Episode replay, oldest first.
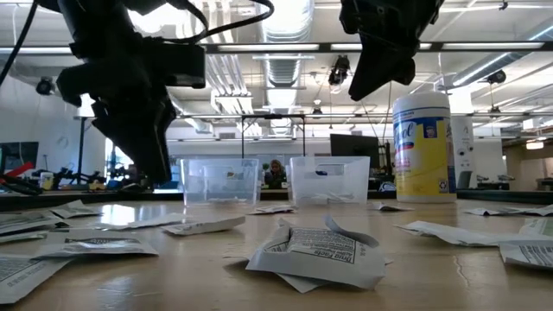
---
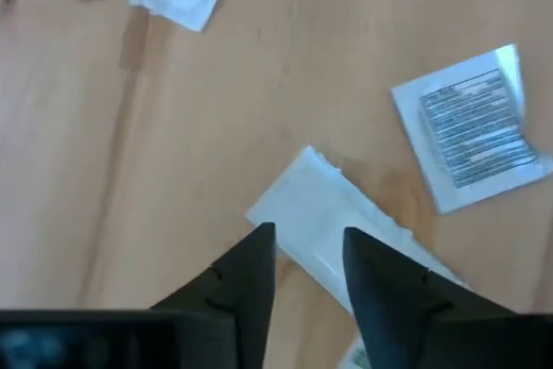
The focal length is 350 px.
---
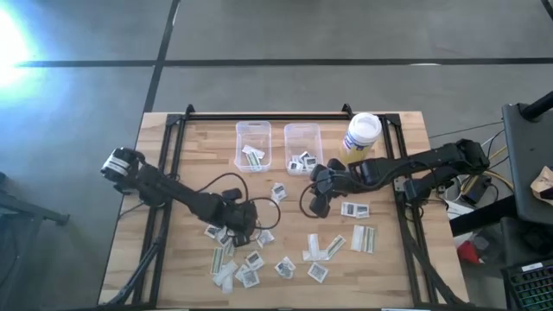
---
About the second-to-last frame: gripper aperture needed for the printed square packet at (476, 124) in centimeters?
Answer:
4.5 centimetres.
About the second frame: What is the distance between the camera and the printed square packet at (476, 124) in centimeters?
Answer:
14.0 centimetres.
